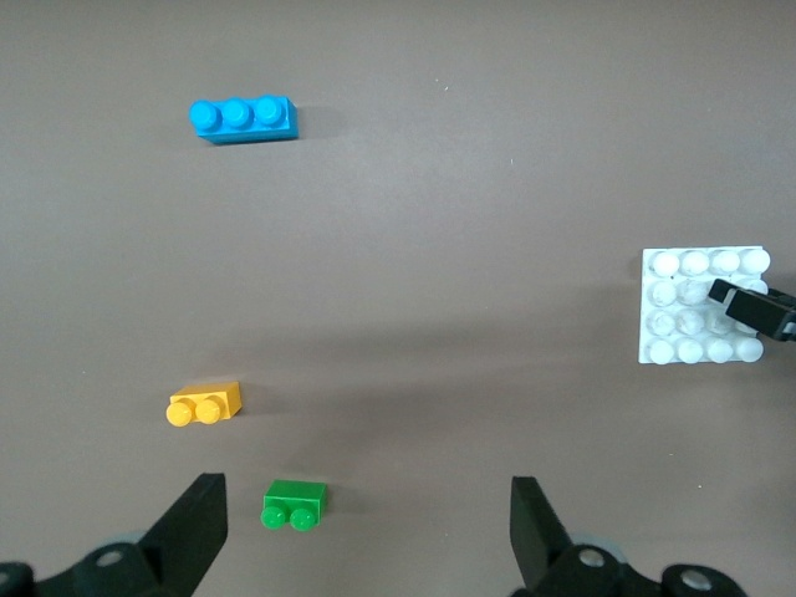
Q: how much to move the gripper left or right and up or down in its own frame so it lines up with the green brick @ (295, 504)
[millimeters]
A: left: 107 millimeters, down: 188 millimeters
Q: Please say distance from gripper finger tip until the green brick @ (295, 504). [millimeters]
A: 408 millimeters
